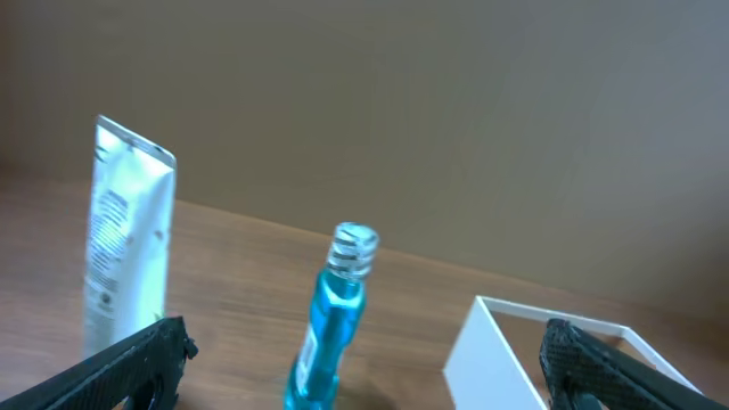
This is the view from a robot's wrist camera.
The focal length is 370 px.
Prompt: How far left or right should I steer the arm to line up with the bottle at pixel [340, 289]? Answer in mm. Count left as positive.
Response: +17

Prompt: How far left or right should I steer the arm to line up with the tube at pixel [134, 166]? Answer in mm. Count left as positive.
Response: +134

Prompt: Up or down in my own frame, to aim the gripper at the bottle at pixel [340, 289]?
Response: down

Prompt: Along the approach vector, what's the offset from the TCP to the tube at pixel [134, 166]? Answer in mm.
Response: 132

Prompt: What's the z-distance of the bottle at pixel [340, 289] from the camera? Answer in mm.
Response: 261

